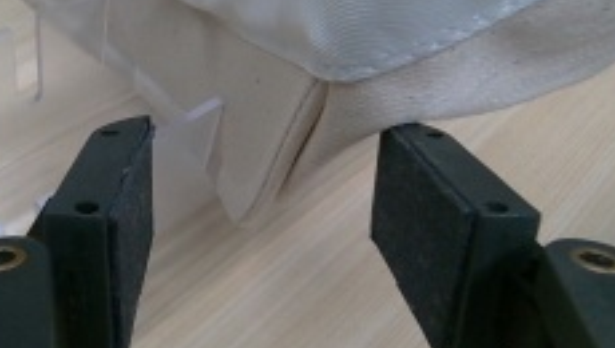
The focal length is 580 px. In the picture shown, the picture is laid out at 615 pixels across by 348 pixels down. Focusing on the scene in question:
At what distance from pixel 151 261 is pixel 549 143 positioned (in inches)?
8.32

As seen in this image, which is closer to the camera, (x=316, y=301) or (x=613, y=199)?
(x=316, y=301)

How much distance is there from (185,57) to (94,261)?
124 millimetres

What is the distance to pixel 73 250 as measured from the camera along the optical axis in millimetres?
77

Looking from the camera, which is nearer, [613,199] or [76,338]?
[76,338]

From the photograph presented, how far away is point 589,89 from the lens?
34.6 cm

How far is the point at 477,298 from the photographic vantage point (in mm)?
87

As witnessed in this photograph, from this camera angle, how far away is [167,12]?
18.8cm

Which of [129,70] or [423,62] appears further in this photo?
[129,70]

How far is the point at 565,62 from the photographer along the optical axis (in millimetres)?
129

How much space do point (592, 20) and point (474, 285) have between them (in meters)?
0.06

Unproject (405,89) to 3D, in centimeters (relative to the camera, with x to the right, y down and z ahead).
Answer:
(1.7, -1.5, 10.8)

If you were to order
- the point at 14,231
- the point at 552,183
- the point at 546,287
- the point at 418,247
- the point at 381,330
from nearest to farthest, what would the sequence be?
the point at 546,287 → the point at 418,247 → the point at 14,231 → the point at 381,330 → the point at 552,183

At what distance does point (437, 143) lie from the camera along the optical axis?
10.6 cm

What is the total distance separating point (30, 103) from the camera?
0.21 meters

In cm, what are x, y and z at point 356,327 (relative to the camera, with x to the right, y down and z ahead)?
(1.8, 5.9, 23.0)

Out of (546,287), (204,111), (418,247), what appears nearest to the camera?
(546,287)

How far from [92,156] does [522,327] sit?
0.229 ft

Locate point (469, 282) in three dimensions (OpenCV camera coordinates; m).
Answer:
(0.023, 0.015, 0.086)

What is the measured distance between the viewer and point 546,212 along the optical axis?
288mm

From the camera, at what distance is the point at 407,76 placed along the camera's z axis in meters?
0.10

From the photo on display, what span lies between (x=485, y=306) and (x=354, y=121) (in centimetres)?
4.5

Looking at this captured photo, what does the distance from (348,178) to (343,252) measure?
0.126 ft
